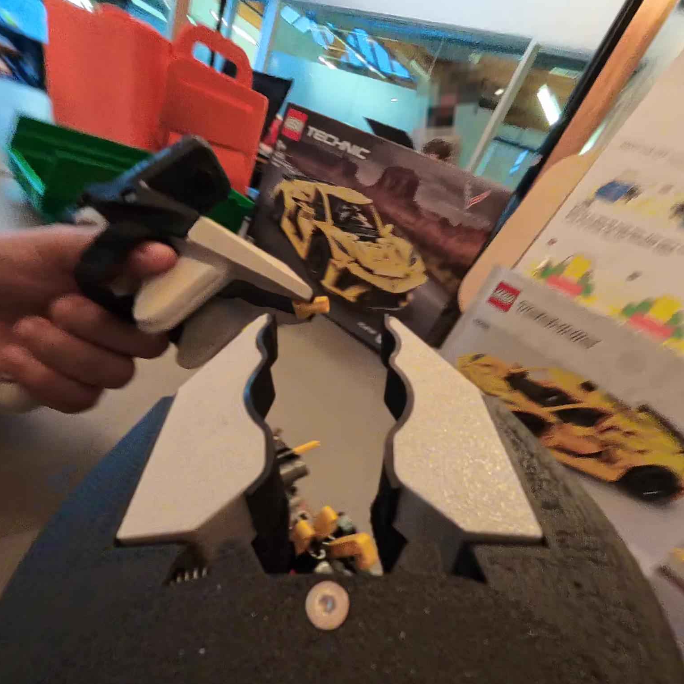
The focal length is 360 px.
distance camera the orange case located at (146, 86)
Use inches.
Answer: 25.1 inches.
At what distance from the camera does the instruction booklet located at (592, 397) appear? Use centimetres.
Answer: 34.3 centimetres.
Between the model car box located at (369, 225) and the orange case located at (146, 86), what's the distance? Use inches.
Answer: 18.9 inches.
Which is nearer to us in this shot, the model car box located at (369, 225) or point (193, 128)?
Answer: The model car box located at (369, 225).
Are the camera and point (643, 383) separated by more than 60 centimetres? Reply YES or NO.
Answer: NO.
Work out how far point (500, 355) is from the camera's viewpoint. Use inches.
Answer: 15.1 inches.
